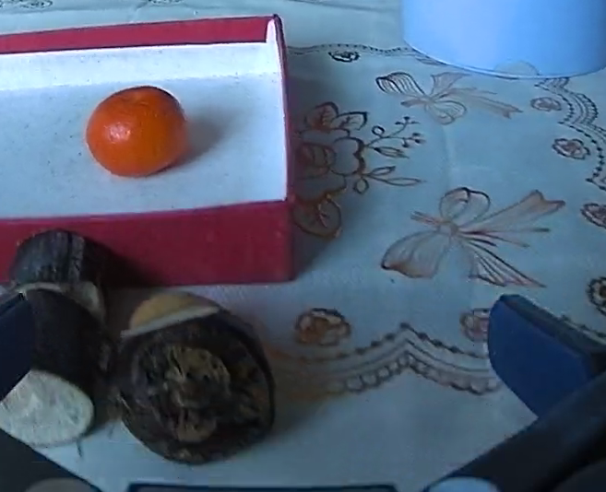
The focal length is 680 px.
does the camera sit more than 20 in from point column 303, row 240 no
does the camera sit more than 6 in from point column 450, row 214 yes
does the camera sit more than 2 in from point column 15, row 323 yes
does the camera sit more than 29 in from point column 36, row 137 no
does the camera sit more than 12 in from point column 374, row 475 no
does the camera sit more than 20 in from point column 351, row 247 no
